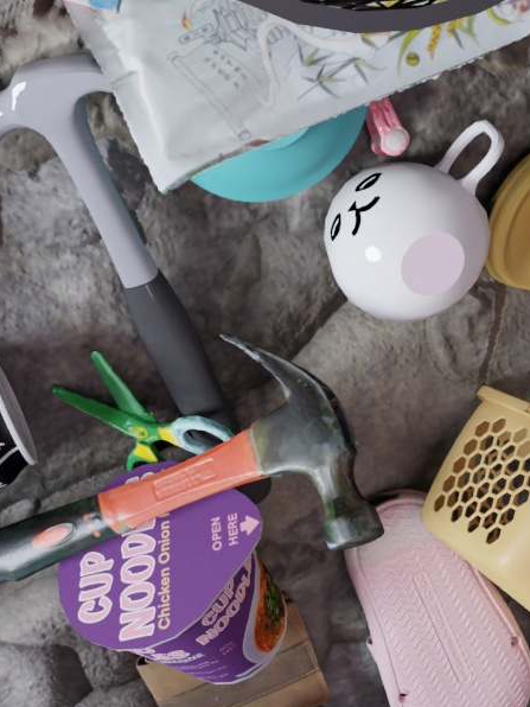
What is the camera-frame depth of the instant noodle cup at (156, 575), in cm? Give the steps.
Opposite edges: (59, 597), (282, 597)
Physical size across the line of sight: about 14.0 cm
Size in the image = 282 - 59 = 223 px
Focal length: about 1090 px
Depth = focal length * physical size / size in the image = 1090 * 14.0 / 223 = 68.4 cm
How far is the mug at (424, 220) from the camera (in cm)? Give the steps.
Opposite edges: (487, 121), (355, 306)
Physical size across the line of sight: about 12.9 cm
Size in the image = sqrt((487 - 355)^2 + (306 - 121)^2) = 227 px
Depth = focal length * physical size / size in the image = 1090 * 12.9 / 227 = 61.9 cm
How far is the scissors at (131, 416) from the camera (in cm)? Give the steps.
Opposite edges: (90, 355), (230, 438)
Physical size across the line of sight: about 9.9 cm
Size in the image = sqrt((230 - 90)^2 + (438 - 355)^2) = 163 px
Depth = focal length * physical size / size in the image = 1090 * 9.9 / 163 = 66.2 cm
